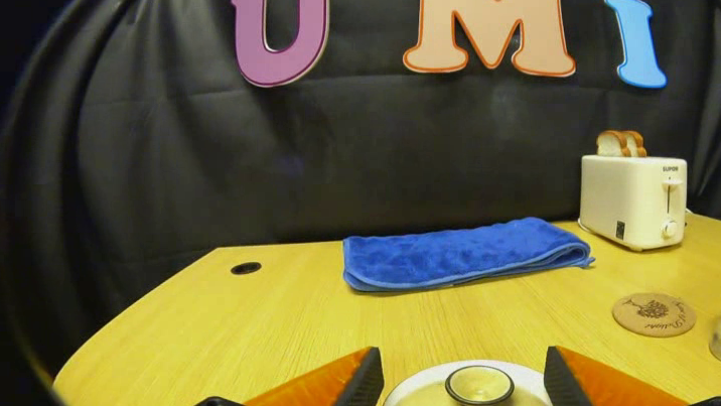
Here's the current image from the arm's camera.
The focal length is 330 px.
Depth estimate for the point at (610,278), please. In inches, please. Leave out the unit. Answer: 12
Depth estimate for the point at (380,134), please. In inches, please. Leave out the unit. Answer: 24
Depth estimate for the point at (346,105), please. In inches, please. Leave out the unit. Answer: 23
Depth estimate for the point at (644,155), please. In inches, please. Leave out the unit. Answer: 15
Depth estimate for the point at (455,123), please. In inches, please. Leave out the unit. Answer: 23
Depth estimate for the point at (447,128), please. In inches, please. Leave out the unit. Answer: 23
